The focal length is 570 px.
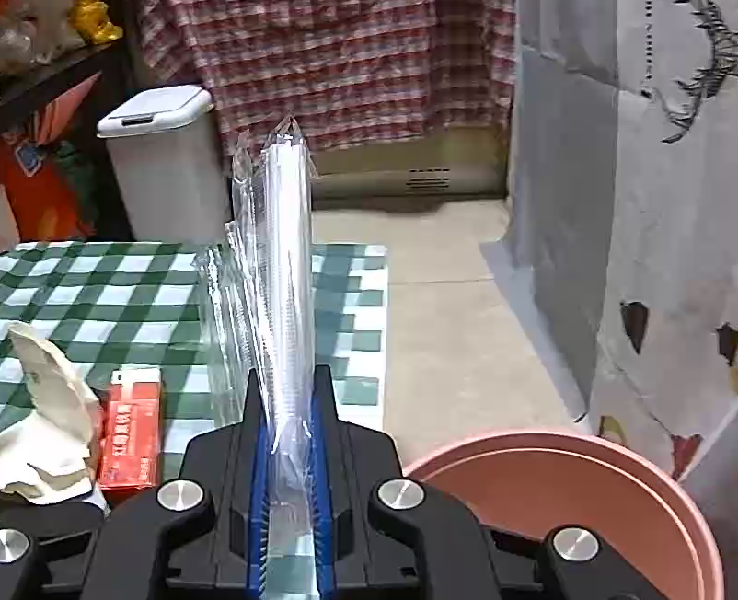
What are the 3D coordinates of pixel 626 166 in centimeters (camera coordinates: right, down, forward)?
(27.9, -13.5, 54.9)

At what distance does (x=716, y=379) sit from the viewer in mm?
425

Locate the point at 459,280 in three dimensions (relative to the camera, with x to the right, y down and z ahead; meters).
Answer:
(0.174, -0.036, 1.074)

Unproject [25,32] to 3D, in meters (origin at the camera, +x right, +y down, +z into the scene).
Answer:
(-0.579, -0.455, 0.756)

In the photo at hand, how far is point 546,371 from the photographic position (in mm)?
850

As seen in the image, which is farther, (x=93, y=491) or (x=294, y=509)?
(x=93, y=491)

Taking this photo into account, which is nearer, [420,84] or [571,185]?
[571,185]

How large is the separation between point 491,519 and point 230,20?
101.0 centimetres

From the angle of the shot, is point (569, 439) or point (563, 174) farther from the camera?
point (563, 174)

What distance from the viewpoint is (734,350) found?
397 mm

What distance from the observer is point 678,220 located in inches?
18.10

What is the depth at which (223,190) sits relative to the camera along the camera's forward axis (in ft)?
3.796

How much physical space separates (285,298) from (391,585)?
0.084 meters

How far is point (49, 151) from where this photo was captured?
0.883m

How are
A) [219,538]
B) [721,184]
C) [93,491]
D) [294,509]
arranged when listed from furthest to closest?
[721,184], [93,491], [294,509], [219,538]

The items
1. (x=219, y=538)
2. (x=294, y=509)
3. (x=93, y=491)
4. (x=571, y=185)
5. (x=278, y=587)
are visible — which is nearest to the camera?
(x=219, y=538)

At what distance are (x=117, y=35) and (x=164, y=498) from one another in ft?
3.863

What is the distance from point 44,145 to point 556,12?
0.883m

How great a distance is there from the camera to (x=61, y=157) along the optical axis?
926mm

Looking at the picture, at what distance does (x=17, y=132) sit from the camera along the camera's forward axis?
0.778m

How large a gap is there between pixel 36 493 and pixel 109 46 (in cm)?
96.3

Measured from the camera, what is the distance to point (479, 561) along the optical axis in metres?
0.066

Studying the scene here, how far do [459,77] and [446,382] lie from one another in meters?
0.652
